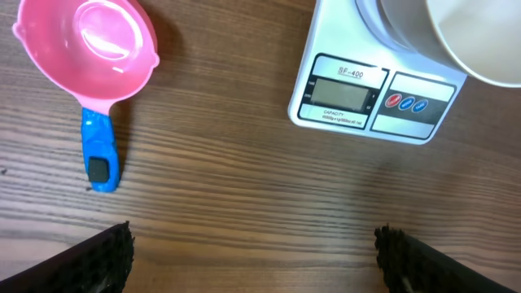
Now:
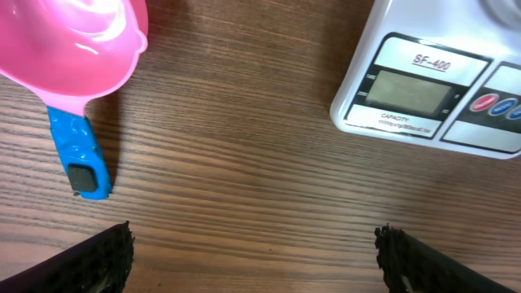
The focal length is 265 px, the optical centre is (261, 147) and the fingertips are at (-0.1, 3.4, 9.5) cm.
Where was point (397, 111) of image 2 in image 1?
[334, 108]
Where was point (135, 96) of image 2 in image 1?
[143, 105]
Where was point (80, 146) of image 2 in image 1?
[101, 141]
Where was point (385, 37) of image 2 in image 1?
[316, 55]
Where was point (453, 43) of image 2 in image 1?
[361, 59]
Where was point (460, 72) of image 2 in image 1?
[371, 78]
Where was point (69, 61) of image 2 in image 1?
[99, 77]
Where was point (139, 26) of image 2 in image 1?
[153, 49]
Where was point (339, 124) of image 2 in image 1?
[294, 119]
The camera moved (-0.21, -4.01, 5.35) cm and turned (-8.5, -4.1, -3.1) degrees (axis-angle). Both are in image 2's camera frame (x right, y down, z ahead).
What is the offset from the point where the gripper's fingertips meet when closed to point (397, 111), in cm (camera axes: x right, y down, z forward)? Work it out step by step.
Same point in image 1: (334, 108)
Lens distortion: small
With the camera's turn undone = (334, 108) rotated by (8.5, 4.1, 3.1) degrees = (361, 70)
Shift in y = 70 - 111 = -41 px
Pixels from centre = 70 - 147 = -77 px
Depth = (focal length * move down - pixels from centre * move ahead) / shift = (265 * (-4.01) - (-77) * 5.35) / (-41) = (-1062.65 - (-411.95)) / (-41) = -650.7 / (-41) = 15.9 cm
Right of the camera = (x - centre x) * depth / focal length = (397 - 261) * 15.9 / 265 = 8.2 cm
Down from the camera = (y - centre y) * depth / focal length = (111 - 147) * 15.9 / 265 = -2.2 cm
Offset = (right, down, depth) - fingertips = (8.2, -2.2, 15.9) - (-0.1, 3.4, 9.5) = (8.3, -5.6, 6.4) cm
Is that point where the fingertips would close? no
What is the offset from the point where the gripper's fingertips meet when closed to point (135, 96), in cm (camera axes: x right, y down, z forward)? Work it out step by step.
Same point in image 1: (143, 105)
Lens distortion: small
With the camera's turn undone = (143, 105) rotated by (8.5, 4.1, 3.1) degrees = (165, 59)
Shift in y = 59 - 96 = -37 px
Pixels from centre = 59 - 147 = -88 px
Depth = (focal length * move down - pixels from centre * move ahead) / shift = (265 * (-4.01) - (-88) * 5.35) / (-37) = (-1062.65 - (-470.8)) / (-37) = -591.85 / (-37) = 16.0 cm
Right of the camera = (x - centre x) * depth / focal length = (135 - 261) * 16.0 / 265 = -7.6 cm
Down from the camera = (y - centre y) * depth / focal length = (96 - 147) * 16.0 / 265 = -3.1 cm
Offset = (right, down, depth) - fingertips = (-7.6, -3.1, 16.0) - (-0.1, 3.4, 9.5) = (-7.5, -6.5, 6.5) cm
Is that point where the fingertips would close? no
